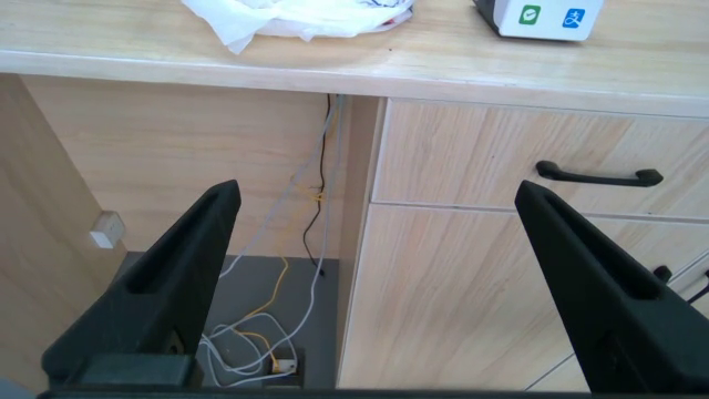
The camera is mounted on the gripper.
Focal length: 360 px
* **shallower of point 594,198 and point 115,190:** Point 594,198.
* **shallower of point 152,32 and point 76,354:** Point 76,354.
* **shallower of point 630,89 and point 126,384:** Point 126,384.
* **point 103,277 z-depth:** 115 centimeters.
